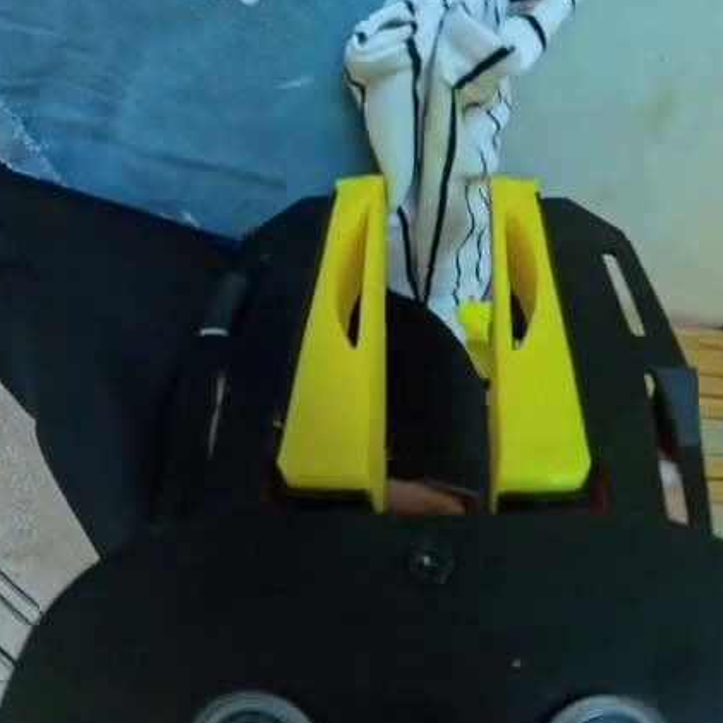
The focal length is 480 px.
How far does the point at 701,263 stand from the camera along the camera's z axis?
82.56 inches

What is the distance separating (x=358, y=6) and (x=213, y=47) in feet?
0.298

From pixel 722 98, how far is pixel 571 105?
589 millimetres

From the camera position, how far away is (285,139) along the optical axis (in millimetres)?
287

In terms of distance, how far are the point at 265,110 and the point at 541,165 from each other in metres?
1.935

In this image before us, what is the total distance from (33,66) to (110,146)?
0.099 m

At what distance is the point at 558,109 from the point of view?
1.547m

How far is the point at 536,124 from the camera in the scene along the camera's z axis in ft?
5.455

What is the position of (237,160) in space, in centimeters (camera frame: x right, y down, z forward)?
(-9.3, -13.9, 32.2)

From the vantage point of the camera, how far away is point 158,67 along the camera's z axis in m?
0.259

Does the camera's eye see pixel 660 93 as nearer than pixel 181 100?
No

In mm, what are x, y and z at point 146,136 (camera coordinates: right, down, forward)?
(-176, -163, 333)

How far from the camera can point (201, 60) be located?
24.2 centimetres

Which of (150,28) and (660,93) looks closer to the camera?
(150,28)

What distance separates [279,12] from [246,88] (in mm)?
61

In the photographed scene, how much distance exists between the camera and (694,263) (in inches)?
83.40

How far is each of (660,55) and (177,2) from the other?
5.430 ft

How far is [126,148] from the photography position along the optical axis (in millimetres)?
360

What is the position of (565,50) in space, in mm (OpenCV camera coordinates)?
(693, -1026, 1285)

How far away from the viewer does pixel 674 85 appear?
124.1cm
